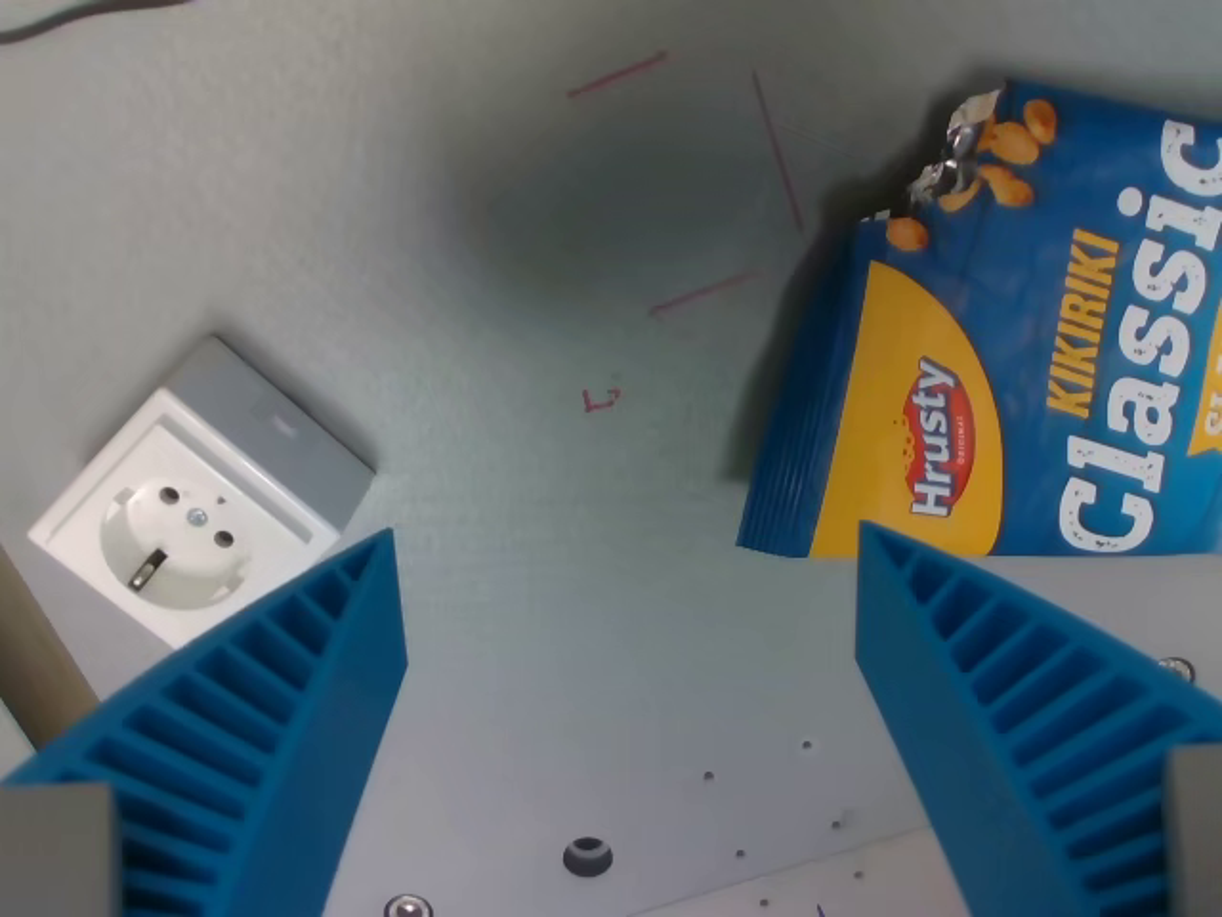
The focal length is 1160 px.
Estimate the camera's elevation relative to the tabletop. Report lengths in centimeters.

The camera is 33.9 centimetres above the tabletop.

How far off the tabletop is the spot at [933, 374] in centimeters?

The spot at [933, 374] is 3.5 centimetres above the tabletop.

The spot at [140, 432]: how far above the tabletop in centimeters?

Relative to the tabletop, the height of the spot at [140, 432] is 3.9 centimetres.

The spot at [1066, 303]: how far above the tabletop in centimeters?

The spot at [1066, 303] is 3.5 centimetres above the tabletop.

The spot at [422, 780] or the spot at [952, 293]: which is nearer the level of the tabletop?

Of the spot at [422, 780] and the spot at [952, 293], the spot at [422, 780] is lower.

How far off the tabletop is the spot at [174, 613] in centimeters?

Measured up from the tabletop, the spot at [174, 613] is at 3.8 centimetres.

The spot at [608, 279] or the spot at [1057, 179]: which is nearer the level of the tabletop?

The one that's lower is the spot at [608, 279].

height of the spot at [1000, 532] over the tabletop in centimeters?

Relative to the tabletop, the height of the spot at [1000, 532] is 4.1 centimetres.

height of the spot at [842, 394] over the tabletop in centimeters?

Measured up from the tabletop, the spot at [842, 394] is at 3.6 centimetres.

